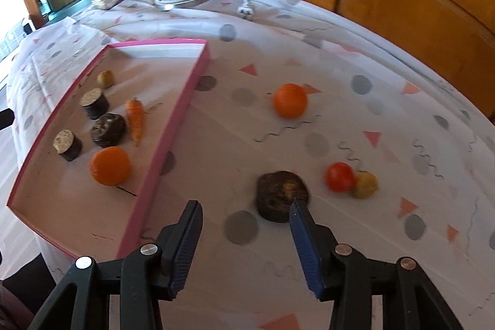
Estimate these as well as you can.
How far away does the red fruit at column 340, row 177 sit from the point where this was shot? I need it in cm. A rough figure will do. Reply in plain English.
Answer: The red fruit at column 340, row 177 sits 20cm from the camera.
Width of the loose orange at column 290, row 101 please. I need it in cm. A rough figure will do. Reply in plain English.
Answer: From the image, the width of the loose orange at column 290, row 101 is estimated at 4cm.
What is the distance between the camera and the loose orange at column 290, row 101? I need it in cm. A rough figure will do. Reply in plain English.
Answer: In camera coordinates, the loose orange at column 290, row 101 has a depth of 23cm.
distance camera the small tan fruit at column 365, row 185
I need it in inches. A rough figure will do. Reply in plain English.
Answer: Relative to the camera, the small tan fruit at column 365, row 185 sits at a depth of 8in.
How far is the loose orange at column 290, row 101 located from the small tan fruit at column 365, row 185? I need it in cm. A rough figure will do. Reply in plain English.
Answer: Measured point to point, the loose orange at column 290, row 101 and the small tan fruit at column 365, row 185 are 12cm apart.
